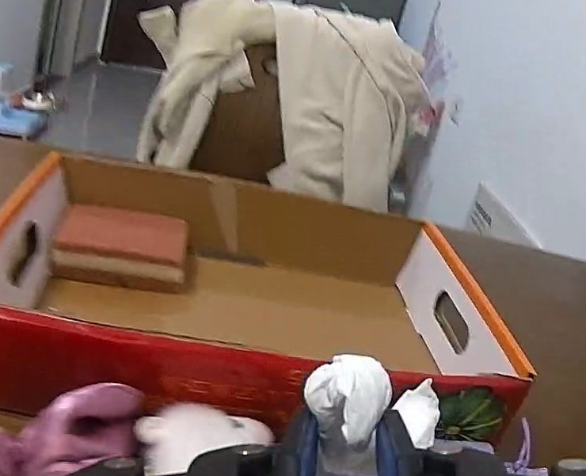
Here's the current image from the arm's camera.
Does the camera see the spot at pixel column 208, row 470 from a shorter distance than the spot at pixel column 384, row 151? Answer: yep
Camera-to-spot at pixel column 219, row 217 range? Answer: The spot at pixel column 219, row 217 sits about 19.4 inches away.
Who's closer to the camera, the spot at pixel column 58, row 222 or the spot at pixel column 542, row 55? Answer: The spot at pixel column 58, row 222, it seems.
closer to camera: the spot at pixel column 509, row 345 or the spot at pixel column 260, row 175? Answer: That would be the spot at pixel column 509, row 345.
